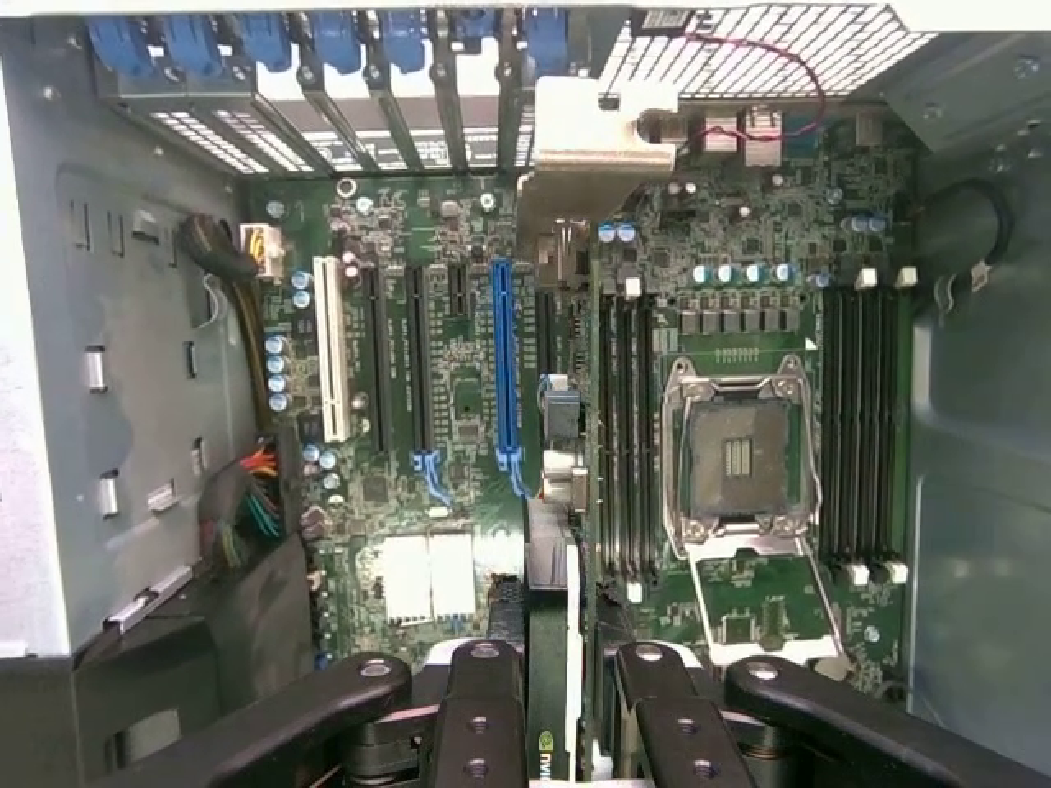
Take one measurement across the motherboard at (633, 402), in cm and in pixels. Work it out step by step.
Physical size ≈ 31.7 cm
Edge pixels: (271, 396), (907, 407)
Size in pixels = √((907 − 271)² + (407 − 396)²) = 636 px
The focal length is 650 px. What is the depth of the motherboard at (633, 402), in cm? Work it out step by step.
Depth = focal length × physical size / size in pixels = 650 × 31.7 / 636 = 32.4 cm
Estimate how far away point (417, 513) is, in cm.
32.3
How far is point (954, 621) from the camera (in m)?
0.305
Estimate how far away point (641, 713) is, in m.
0.086
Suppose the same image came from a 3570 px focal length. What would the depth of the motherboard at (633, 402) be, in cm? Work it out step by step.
Depth = focal length × physical size / size in pixels = 3570 × 31.7 / 636 = 177.9 cm
